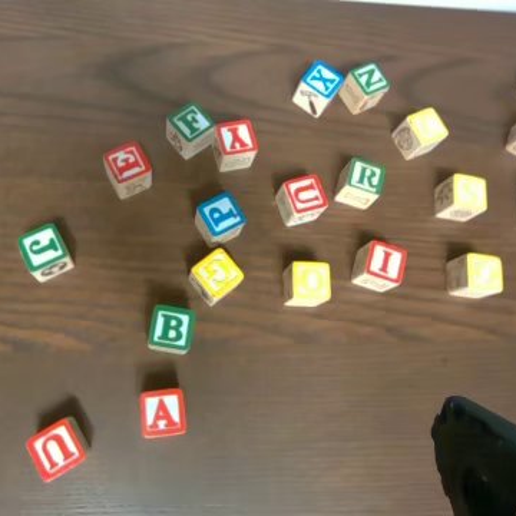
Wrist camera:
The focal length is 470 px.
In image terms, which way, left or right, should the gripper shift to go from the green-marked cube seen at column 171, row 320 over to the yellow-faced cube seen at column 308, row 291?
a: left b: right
b
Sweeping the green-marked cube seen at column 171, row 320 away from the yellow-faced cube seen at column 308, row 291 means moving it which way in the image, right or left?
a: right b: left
b
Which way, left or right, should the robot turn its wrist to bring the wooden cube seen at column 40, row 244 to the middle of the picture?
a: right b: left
b
